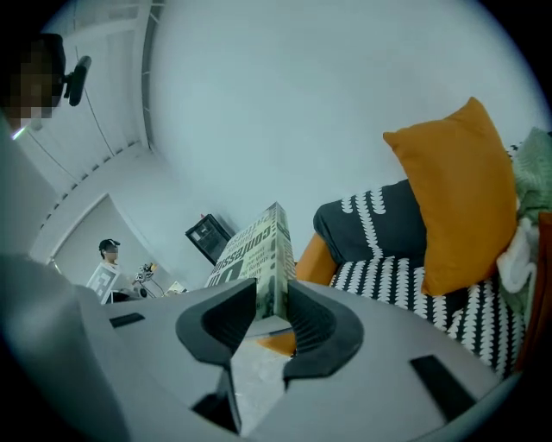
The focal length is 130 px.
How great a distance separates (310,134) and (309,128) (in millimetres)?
24

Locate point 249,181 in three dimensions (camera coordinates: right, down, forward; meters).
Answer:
(-0.168, -0.238, 0.802)

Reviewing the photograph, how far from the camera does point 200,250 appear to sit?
131.1 cm

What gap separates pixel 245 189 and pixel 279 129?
0.458 m

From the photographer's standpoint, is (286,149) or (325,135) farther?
(286,149)

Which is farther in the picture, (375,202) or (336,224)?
(336,224)

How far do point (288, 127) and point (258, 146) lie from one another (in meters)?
0.199

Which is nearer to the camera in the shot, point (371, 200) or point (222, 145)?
point (371, 200)

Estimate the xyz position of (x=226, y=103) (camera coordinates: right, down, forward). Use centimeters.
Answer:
(-26.2, -61.3, 52.9)

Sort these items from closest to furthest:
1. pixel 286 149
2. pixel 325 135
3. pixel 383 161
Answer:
pixel 383 161
pixel 325 135
pixel 286 149

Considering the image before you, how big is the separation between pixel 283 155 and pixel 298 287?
1.980ft

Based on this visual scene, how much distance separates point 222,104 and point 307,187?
0.653 metres

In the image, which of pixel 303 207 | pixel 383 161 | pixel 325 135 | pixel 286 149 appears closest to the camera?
pixel 383 161

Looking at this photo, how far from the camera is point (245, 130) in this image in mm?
596

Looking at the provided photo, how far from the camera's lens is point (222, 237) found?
4.423 feet

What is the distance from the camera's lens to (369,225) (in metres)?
0.459

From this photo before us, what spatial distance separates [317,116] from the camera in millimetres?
396

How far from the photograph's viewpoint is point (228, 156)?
29.92 inches

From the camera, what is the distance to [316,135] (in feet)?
1.455

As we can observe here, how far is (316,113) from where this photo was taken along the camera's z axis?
0.390 m

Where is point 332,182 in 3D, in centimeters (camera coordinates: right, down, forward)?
(24.3, -15.8, 52.6)

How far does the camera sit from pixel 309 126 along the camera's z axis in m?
0.437

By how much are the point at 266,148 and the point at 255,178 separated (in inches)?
7.83
